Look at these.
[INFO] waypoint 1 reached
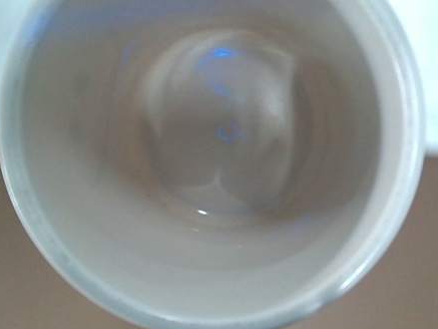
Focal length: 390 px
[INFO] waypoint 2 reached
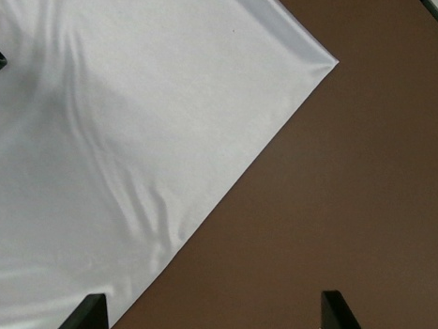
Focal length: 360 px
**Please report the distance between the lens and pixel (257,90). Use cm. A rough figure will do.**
54 cm

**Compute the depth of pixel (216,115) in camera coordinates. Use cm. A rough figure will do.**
54 cm

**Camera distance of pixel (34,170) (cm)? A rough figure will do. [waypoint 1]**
9 cm

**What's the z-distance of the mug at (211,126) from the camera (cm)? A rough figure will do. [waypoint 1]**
17 cm

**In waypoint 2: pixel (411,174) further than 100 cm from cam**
no

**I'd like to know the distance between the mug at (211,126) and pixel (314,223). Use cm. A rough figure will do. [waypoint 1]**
7 cm

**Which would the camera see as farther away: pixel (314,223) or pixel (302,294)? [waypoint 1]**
pixel (314,223)

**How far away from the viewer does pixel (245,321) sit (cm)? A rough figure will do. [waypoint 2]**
60 cm

